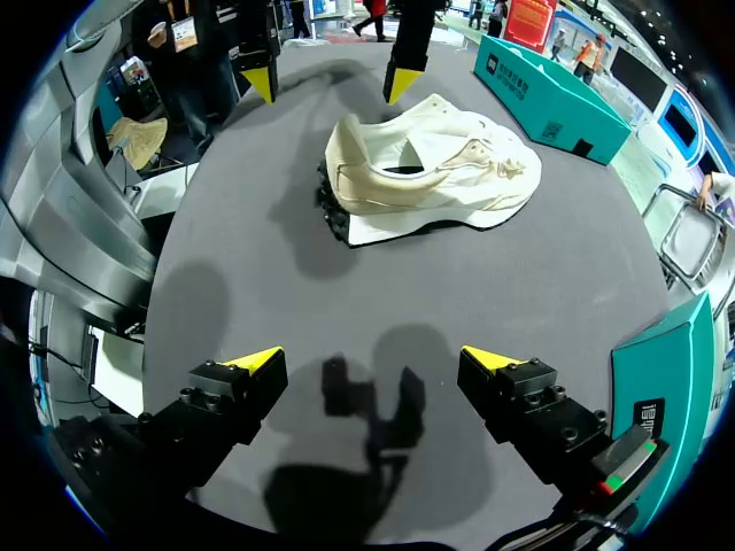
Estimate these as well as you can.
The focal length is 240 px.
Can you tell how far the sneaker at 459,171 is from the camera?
0.192 m, roughly.
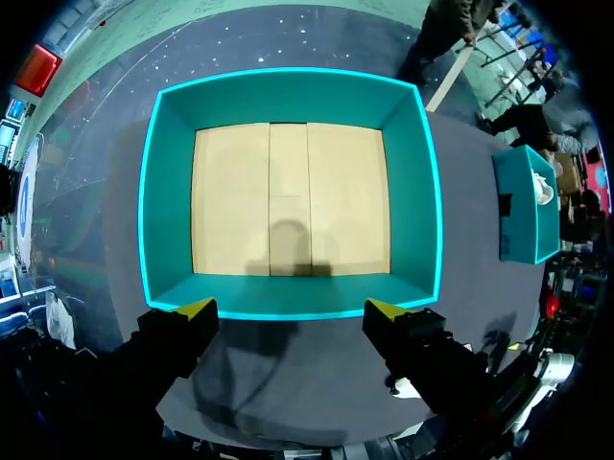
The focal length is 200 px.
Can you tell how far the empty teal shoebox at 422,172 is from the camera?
0.230 m, roughly.
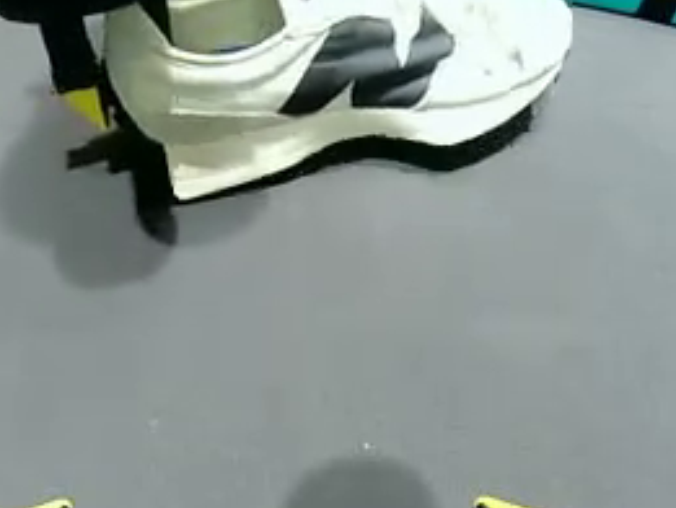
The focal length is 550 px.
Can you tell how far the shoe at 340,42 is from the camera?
0.267 m, roughly.
